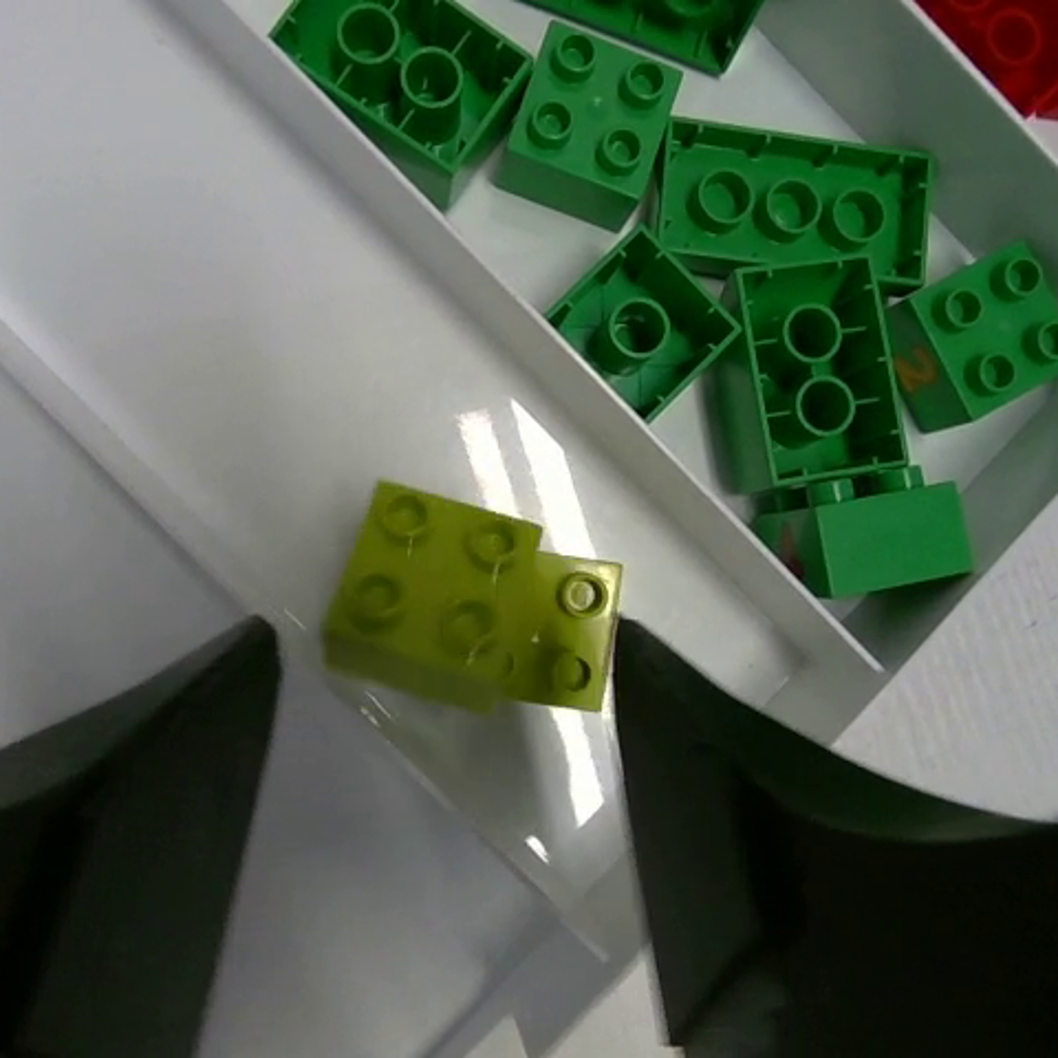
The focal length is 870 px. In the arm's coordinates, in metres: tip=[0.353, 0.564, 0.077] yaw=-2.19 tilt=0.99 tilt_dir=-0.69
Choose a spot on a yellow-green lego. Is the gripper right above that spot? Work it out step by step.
Yellow-green lego: pixel (563, 666)
Where the gripper would land: (439, 637)
Error right in the picture ≈ 0.026 m
Error up in the picture ≈ -0.006 m
Picture right, in the arm's axes = (cos(yaw), sin(yaw)) = (cos(-2.19), sin(-2.19)) = (-0.580, -0.814)
Picture up, in the arm's axes = (-sin(yaw), cos(yaw)) = (0.814, -0.580)
Move = error right * picture right + error up * picture up = 0.026 * (-0.580, -0.814) + (-0.006) * (0.814, -0.580) = (-0.020, -0.018) m
Target = tip + move = (0.353, 0.564) + (-0.020, -0.018) = (0.333, 0.546) m
Length of the move = sqrt((-0.020)^2 + (-0.018)^2) = 0.027 m
Lined up (within 0.02 m)? 0.027 >= 0.02, so no
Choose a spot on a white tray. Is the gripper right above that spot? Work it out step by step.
White tray: pixel (254, 325)
Where the gripper would land: (439, 637)
Error right in the picture ≈ -0.041 m
Error up in the picture ≈ 0.069 m
Picture right, in the arm's axes = (cos(yaw), sin(yaw)) = (cos(-2.19), sin(-2.19)) = (-0.580, -0.814)
Picture up, in the arm's axes = (-sin(yaw), cos(yaw)) = (0.814, -0.580)
Move = error right * picture right + error up * picture up = -0.041 * (-0.580, -0.814) + 0.069 * (0.814, -0.580) = (0.080, -0.007) m
Target = tip + move = (0.353, 0.564) + (0.080, -0.007) = (0.433, 0.557) m
Length of the move = sqrt(0.080^2 + (-0.007)^2) = 0.080 m
Lined up (within 0.02 m)? 0.080 >= 0.02, so no
